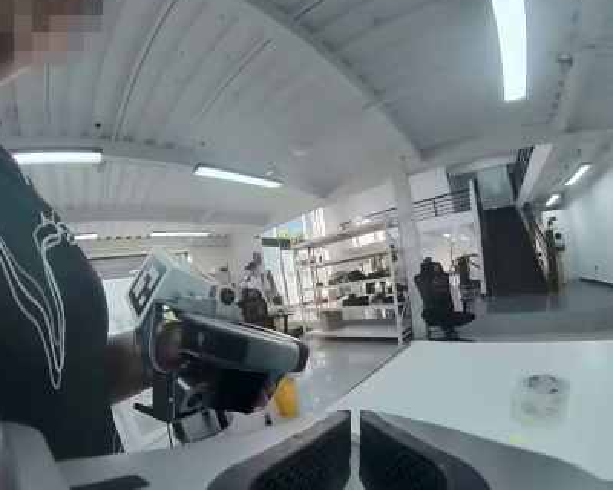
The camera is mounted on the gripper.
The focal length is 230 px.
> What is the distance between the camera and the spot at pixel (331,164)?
roughly 3.535 meters
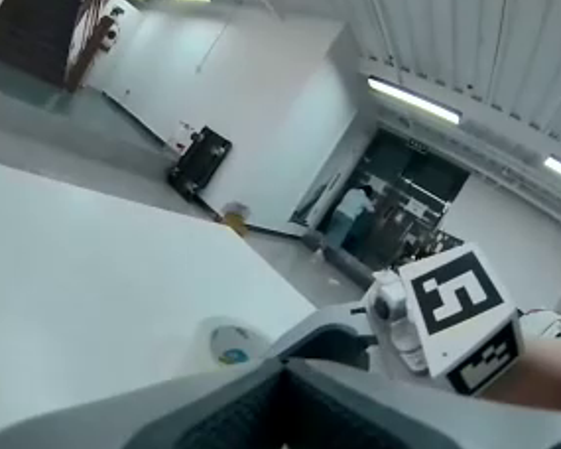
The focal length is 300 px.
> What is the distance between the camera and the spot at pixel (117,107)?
roughly 4.398 meters
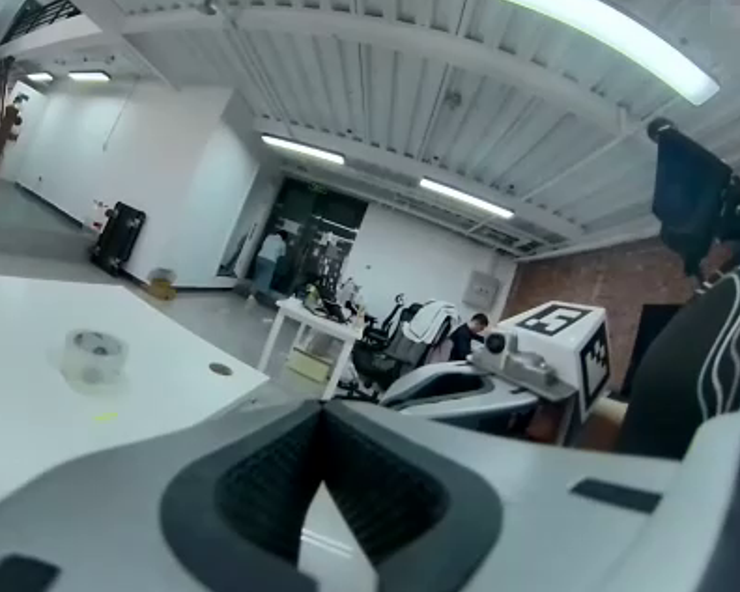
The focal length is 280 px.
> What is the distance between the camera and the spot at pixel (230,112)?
roughly 2.762 meters
